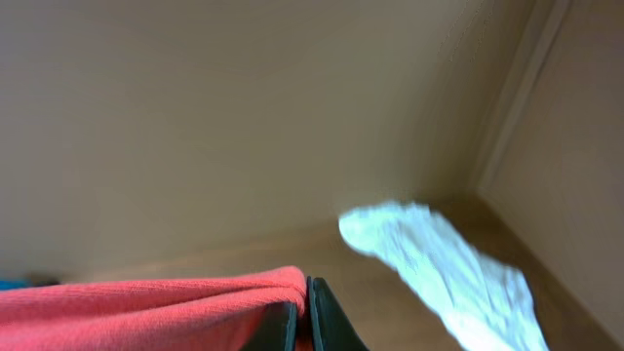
Of pixel (412,195) and pixel (198,141), the one nearer the lens is pixel (198,141).
Of pixel (360,238) and pixel (59,21), the one nearer the lens is pixel (59,21).
Of pixel (180,57) and pixel (132,212), the one nearer the lens is pixel (180,57).
